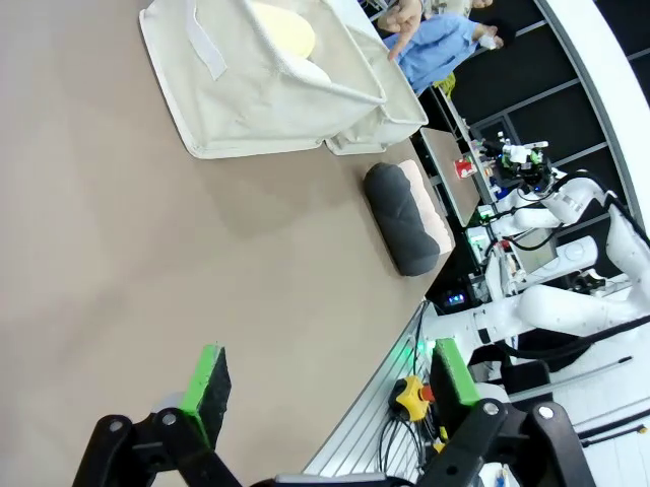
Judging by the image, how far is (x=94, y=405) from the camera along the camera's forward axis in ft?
0.64

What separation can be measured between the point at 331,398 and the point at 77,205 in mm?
320

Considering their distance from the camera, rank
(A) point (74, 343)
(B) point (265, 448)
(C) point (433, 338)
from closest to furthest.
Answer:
(A) point (74, 343)
(B) point (265, 448)
(C) point (433, 338)

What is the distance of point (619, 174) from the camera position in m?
3.23

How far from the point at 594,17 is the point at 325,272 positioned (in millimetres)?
4633

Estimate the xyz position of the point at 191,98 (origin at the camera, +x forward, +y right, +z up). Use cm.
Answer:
(33.0, -13.3, 15.1)

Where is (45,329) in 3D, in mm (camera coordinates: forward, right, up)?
(185, -180, -51)

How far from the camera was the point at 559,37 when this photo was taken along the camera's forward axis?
123.19 inches

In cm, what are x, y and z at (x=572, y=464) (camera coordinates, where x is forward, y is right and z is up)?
(6.6, 6.2, -5.4)

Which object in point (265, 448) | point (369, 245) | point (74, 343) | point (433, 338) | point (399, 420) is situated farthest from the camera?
point (433, 338)

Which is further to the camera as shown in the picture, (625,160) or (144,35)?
(625,160)

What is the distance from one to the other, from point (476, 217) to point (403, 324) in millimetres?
1981

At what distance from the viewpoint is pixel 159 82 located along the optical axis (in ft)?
1.11

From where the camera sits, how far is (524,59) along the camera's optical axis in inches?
138.66

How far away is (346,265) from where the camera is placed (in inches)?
20.47

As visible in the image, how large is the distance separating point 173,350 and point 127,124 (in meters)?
0.21

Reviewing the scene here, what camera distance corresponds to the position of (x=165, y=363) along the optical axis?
0.826 feet

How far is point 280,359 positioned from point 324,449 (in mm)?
301

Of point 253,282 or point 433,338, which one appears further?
point 433,338

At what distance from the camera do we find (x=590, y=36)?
2.85 metres

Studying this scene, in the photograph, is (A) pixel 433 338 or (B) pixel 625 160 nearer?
(A) pixel 433 338

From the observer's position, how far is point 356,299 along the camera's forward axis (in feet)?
1.67

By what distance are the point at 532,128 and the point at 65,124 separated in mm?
4635
